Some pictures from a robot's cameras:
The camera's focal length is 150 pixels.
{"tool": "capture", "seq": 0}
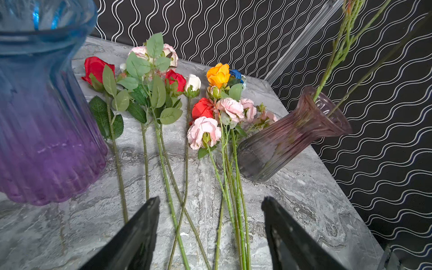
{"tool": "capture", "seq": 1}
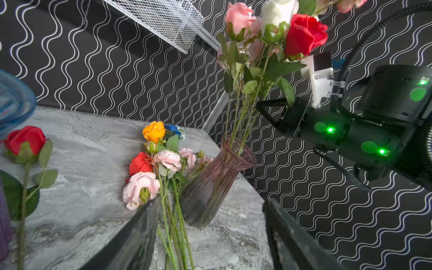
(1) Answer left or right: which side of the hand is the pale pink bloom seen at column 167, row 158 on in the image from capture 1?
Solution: left
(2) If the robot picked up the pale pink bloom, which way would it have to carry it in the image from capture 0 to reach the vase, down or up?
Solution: down
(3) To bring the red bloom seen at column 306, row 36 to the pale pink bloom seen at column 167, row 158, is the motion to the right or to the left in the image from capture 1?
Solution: left
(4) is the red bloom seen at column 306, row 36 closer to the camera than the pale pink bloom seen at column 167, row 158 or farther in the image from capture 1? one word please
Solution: closer
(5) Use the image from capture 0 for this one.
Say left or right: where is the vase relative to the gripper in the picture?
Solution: right
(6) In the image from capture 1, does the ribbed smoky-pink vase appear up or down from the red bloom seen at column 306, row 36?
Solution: down
